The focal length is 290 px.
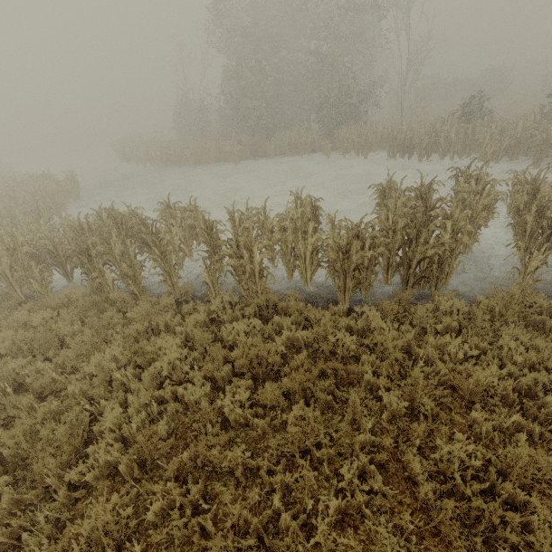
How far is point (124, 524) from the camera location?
135 inches

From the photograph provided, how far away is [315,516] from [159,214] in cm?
1034

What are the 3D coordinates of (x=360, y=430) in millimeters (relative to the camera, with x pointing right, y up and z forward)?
(1244, -2271, 4243)

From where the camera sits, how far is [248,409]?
475 centimetres

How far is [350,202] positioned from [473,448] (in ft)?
35.1

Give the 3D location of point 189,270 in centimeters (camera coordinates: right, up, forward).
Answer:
(-279, 19, 932)

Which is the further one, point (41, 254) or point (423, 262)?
point (41, 254)

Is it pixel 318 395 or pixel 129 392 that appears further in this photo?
pixel 129 392

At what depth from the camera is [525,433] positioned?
3664 millimetres

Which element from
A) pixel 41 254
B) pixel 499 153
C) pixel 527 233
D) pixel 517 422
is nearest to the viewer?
pixel 517 422

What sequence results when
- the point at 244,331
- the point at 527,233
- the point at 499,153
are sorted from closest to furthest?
the point at 244,331 → the point at 527,233 → the point at 499,153

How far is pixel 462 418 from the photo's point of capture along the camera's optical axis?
13.8ft

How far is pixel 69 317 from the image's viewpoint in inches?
285

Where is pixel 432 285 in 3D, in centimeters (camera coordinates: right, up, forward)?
(346, -21, 647)

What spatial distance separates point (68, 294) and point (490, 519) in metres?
9.52

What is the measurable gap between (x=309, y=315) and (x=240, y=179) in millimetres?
15278

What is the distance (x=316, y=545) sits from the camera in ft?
10.6

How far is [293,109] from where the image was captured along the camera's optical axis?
2624cm

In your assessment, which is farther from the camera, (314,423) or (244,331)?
(244,331)

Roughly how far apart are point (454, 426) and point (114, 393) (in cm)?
570

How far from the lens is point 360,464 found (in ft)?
12.0

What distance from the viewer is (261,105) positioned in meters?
22.5
